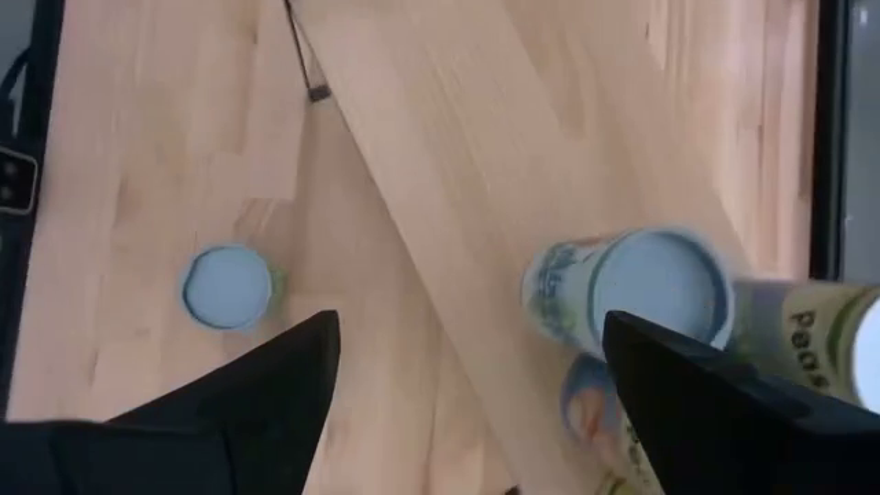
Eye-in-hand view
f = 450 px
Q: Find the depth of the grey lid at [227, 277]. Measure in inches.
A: 12.7 in
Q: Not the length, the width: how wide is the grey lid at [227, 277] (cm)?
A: 6.2 cm
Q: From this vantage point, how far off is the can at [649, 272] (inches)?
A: 7.5 in
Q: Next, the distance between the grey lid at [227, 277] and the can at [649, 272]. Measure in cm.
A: 27.7 cm
